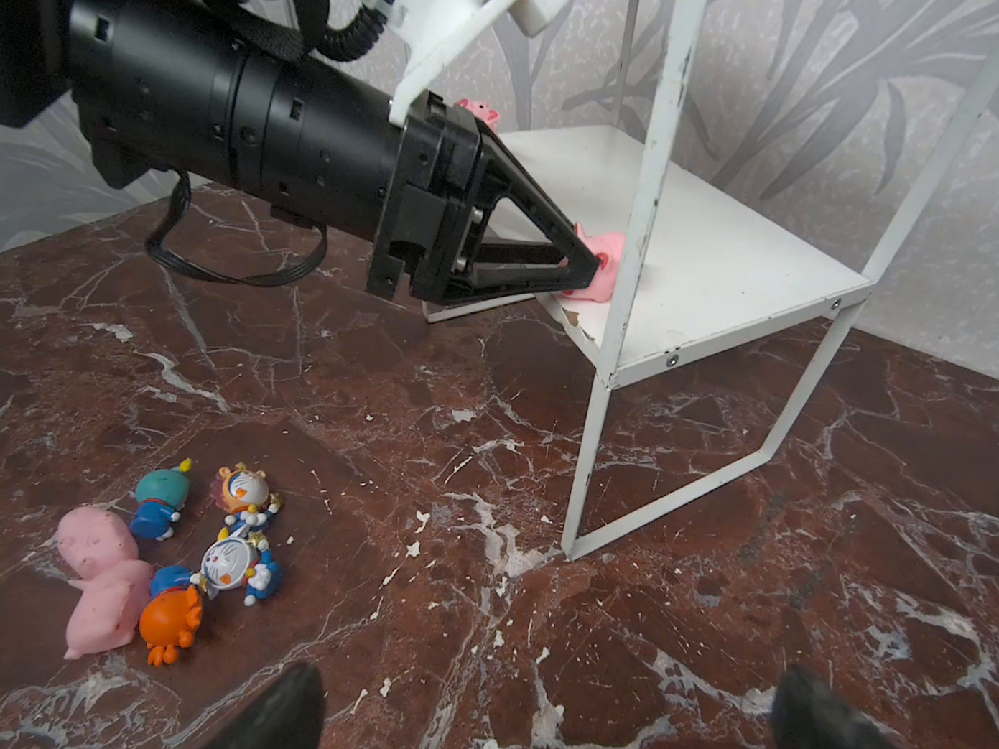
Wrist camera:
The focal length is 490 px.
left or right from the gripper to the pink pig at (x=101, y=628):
Left.
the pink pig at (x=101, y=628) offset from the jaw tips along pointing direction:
0.124 m.
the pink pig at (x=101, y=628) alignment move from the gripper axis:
0.234 m to the left / 0.129 m down.
